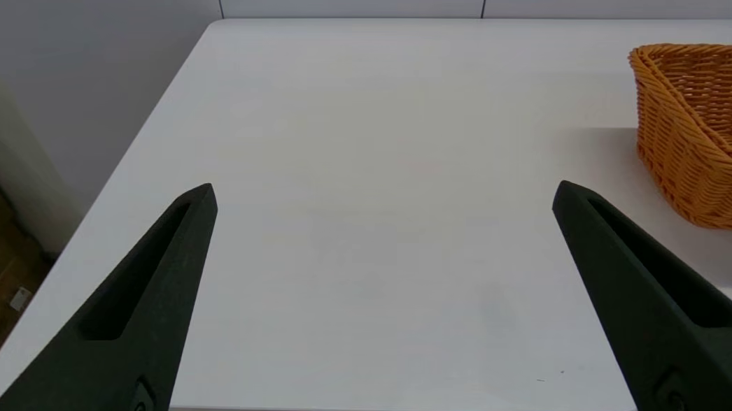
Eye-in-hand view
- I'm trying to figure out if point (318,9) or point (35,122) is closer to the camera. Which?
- point (318,9)
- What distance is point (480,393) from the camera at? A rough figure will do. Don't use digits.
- twenty-eight centimetres
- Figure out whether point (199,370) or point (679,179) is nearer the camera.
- point (199,370)
